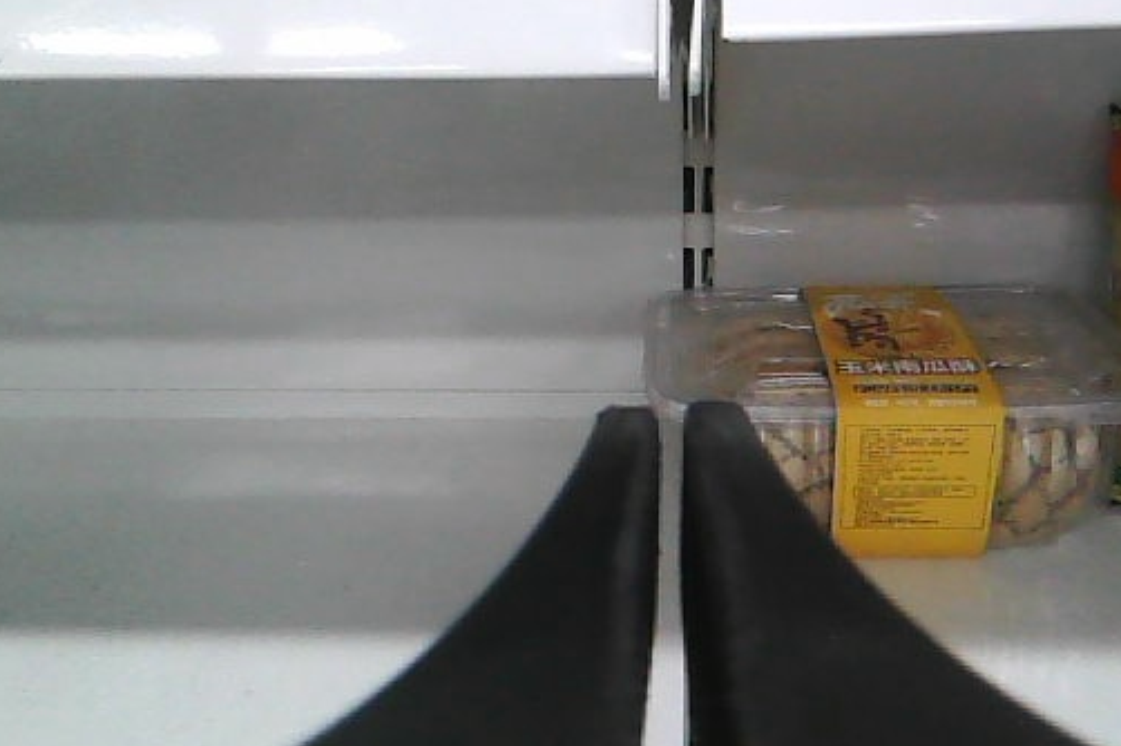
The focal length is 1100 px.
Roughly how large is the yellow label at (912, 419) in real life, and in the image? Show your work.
Real size ≈ 14.3 cm
Edge pixels: (898, 289), (928, 555)
Apparent size = √((928 - 898)² + (555 - 289)²) = 268 px
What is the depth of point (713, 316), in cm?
59.9
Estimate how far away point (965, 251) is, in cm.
63.3
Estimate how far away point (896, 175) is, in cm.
62.2
